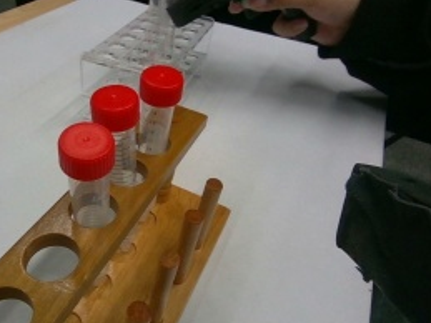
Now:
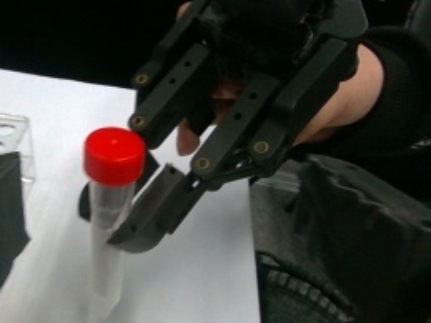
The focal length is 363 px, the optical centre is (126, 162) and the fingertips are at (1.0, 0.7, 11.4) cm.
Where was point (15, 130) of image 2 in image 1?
[198, 32]
